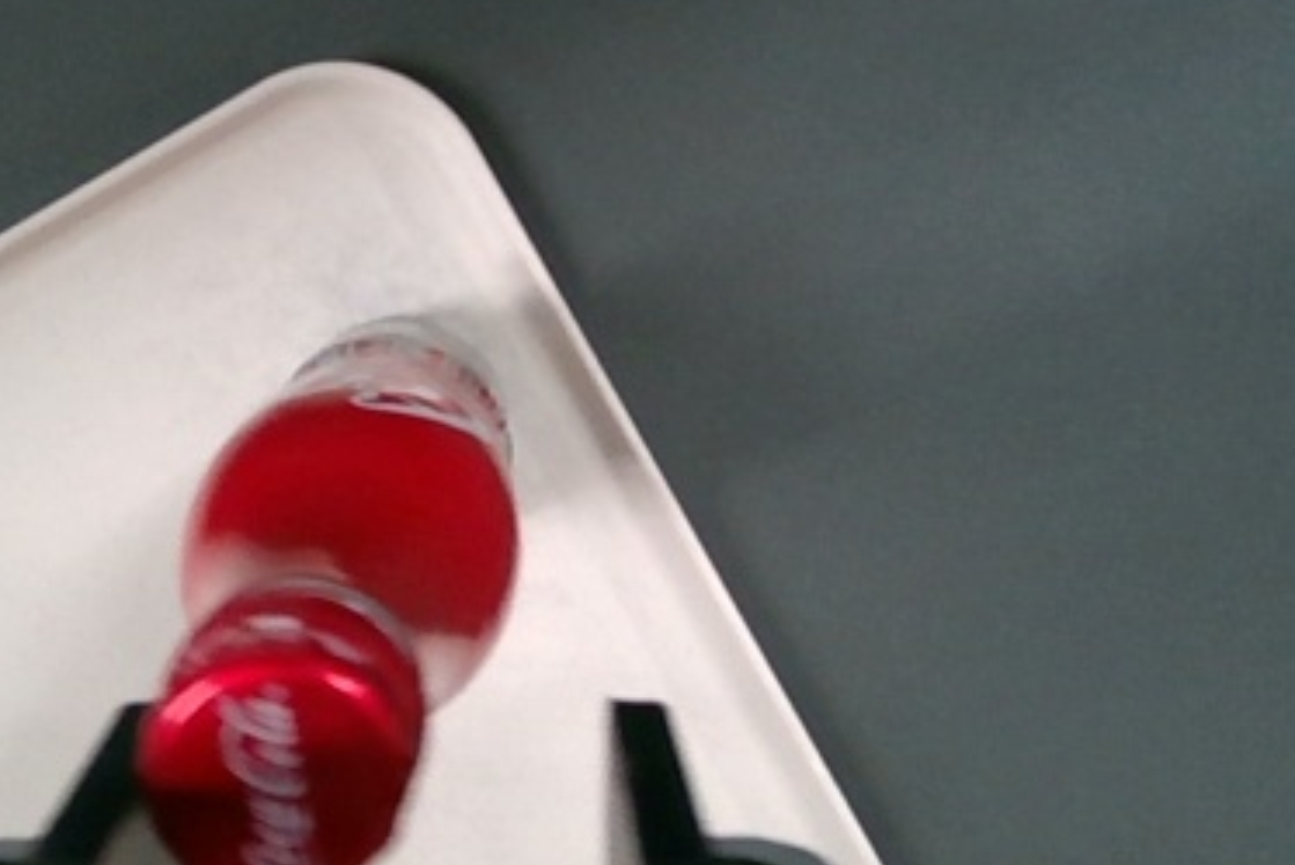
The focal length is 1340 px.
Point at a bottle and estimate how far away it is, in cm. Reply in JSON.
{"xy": [348, 543], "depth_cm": 17.2}
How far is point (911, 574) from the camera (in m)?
0.313
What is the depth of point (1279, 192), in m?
0.306
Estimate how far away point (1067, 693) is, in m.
0.316
